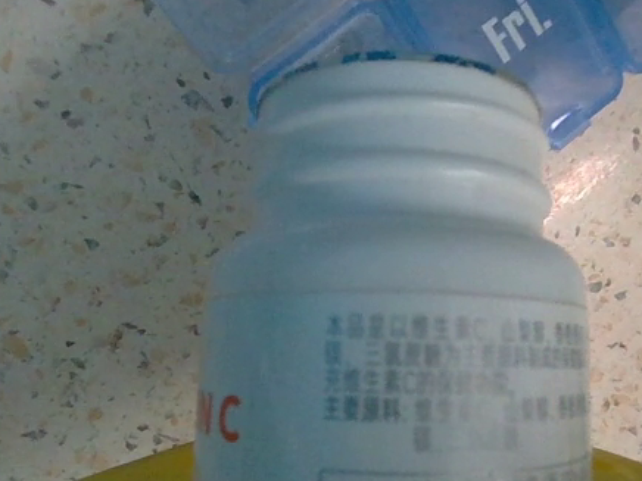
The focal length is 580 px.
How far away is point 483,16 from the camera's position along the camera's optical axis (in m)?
0.096

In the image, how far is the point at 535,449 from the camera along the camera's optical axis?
53mm

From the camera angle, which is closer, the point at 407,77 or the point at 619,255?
the point at 407,77

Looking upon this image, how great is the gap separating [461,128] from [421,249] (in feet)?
0.048

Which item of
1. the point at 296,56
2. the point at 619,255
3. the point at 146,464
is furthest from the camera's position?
the point at 619,255

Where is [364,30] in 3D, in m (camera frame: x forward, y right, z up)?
(0.101, 0.008, 0.037)

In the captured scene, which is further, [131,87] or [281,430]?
[131,87]

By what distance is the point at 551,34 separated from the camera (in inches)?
3.82

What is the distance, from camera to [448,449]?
5.0cm

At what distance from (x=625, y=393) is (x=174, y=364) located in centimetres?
10.7

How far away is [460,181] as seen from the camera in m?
0.058

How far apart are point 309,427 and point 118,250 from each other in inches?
2.87

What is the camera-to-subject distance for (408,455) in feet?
0.164

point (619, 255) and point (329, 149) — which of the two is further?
point (619, 255)

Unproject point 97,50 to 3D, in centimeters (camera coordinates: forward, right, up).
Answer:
(10.6, -3.9, 3.3)

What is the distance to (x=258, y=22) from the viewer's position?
0.107m

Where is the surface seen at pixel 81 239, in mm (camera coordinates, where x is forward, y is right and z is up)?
(112, -44, 0)

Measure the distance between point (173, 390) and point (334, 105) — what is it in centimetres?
8.1

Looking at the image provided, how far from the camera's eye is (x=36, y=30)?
4.09 inches

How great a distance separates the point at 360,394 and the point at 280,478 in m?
0.011

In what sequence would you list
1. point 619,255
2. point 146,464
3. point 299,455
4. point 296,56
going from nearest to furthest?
point 299,455, point 146,464, point 296,56, point 619,255

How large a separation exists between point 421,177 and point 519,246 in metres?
0.012

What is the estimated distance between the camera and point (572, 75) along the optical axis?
0.099 metres
